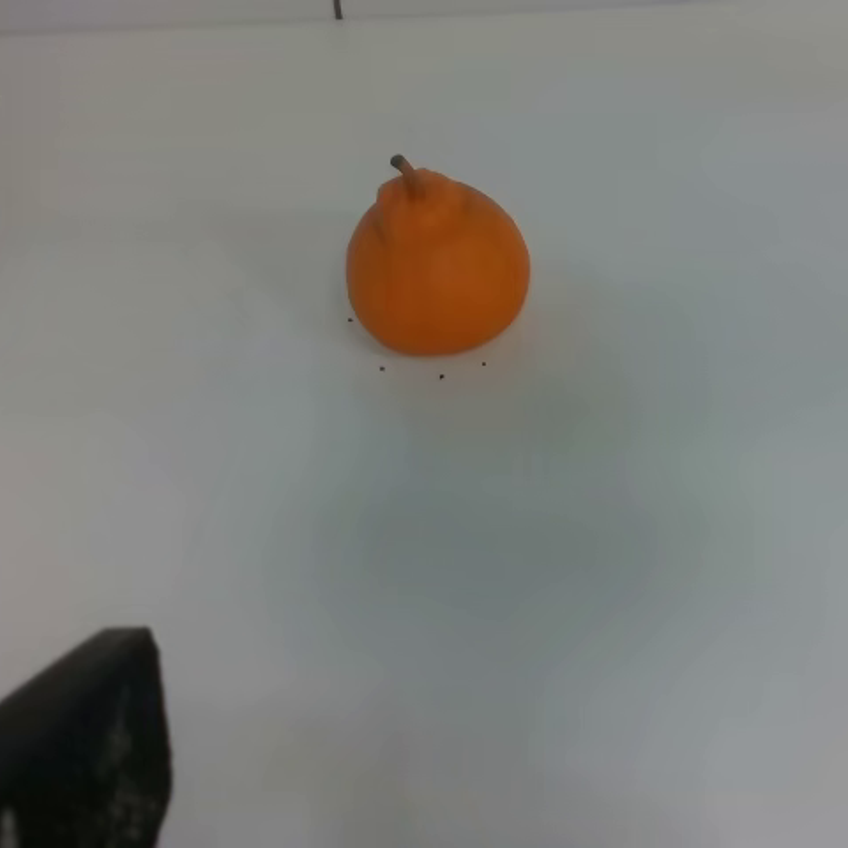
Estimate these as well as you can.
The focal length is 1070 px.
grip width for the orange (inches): 3.2
